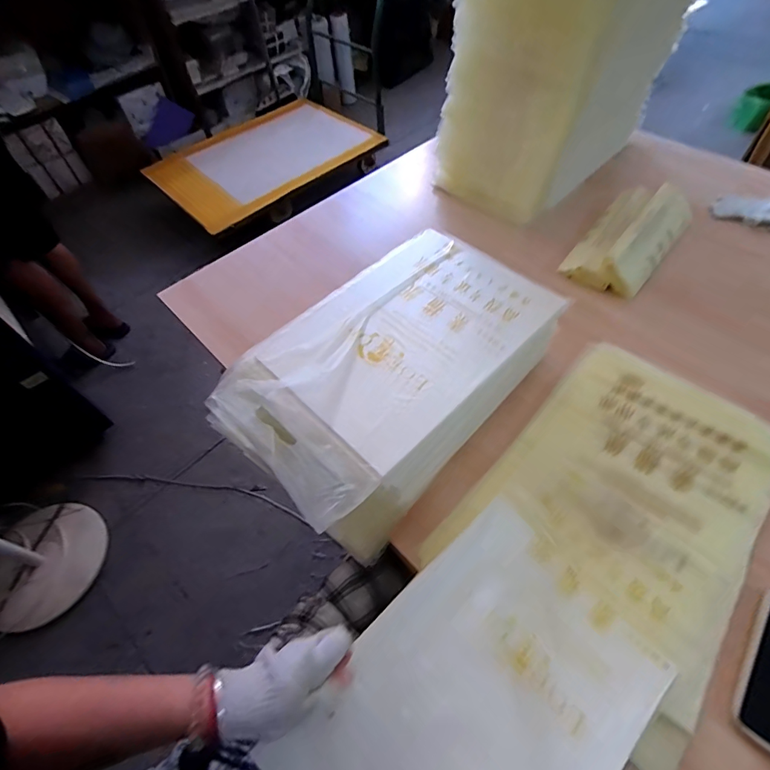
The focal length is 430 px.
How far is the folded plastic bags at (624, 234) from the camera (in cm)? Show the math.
Endpoints: (672, 184), (590, 288)
Physical span ~ 26.9 cm
Apparent span = sqrt((672 - 590)**2 + (288 - 184)**2) = 132 px
Depth = focal length * physical span / apparent span = 430 * 26.9 / 132 = 87.6 cm
